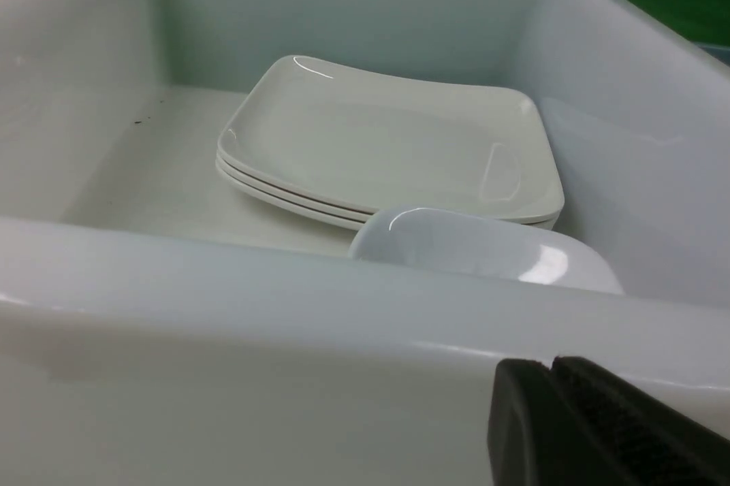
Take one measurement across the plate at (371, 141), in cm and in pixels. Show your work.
Actual span ≈ 23.9 cm
Opposite edges: (232, 118), (556, 169)
Apparent span = sqrt((556 - 232)^2 + (169 - 118)^2) = 328 px
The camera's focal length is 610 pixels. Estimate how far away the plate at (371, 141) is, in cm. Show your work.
Depth = focal length * actual span / apparent span = 610 * 23.9 / 328 = 44.4 cm
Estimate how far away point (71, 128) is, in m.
0.411
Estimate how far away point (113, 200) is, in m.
0.424
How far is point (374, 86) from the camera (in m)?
0.549
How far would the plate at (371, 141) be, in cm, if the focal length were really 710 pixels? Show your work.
Depth = focal length * actual span / apparent span = 710 * 23.9 / 328 = 51.7 cm
